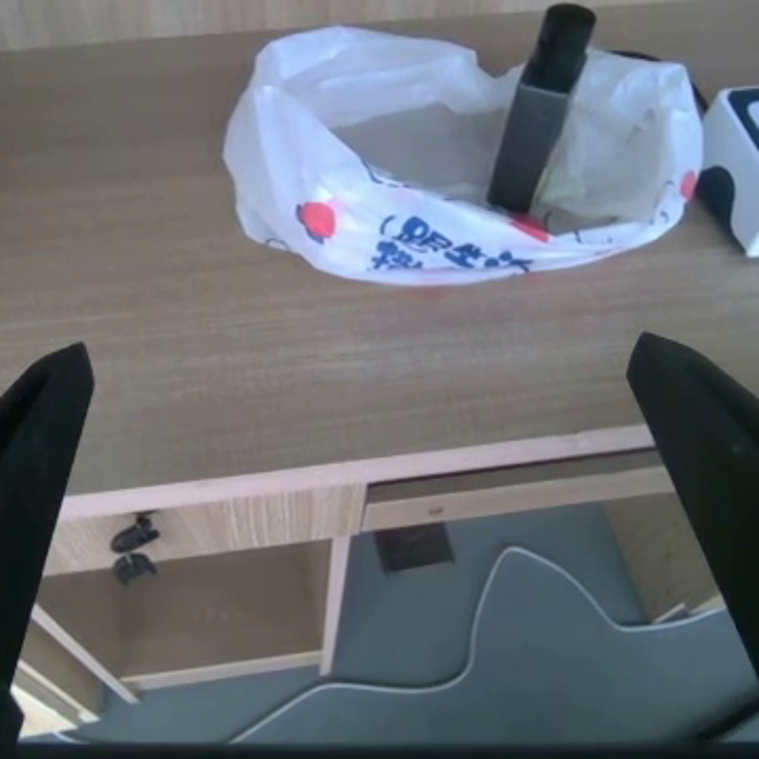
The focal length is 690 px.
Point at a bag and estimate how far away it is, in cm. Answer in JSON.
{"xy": [365, 127], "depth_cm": 53.6}
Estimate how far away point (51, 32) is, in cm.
61.5
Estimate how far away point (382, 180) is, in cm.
38.5
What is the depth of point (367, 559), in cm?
109.5
